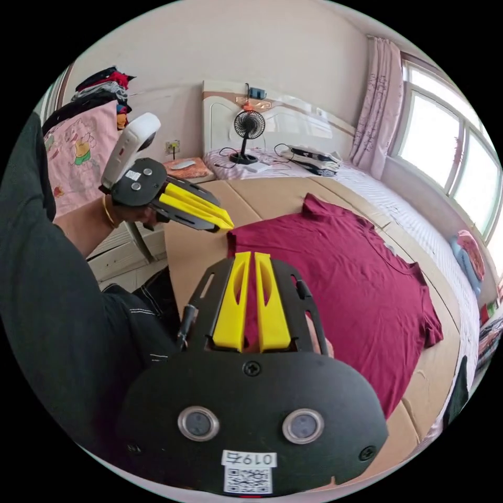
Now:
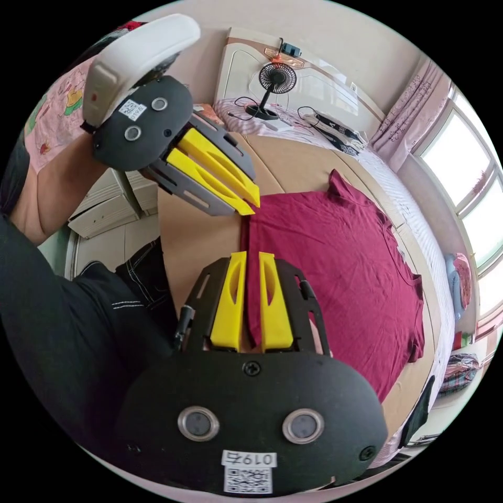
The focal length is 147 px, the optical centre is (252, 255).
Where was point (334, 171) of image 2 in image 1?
[308, 194]
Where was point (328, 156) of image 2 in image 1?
[302, 183]
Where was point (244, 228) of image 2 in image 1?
[231, 250]
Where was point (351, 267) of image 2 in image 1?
[331, 267]
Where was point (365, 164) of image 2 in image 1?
[344, 181]
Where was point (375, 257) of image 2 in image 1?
[358, 255]
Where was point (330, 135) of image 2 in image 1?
[306, 164]
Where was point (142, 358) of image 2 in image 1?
[148, 348]
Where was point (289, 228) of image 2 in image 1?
[267, 245]
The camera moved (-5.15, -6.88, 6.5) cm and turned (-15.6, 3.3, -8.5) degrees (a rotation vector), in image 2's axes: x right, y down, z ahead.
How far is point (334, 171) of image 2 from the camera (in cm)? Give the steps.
In image 1: (308, 194)
Lens distortion: too large to triangulate
Depth by eye ~ 50.0 cm
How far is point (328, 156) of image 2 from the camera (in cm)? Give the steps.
In image 1: (302, 183)
Lens distortion: too large to triangulate
Depth by eye ~ 61.8 cm
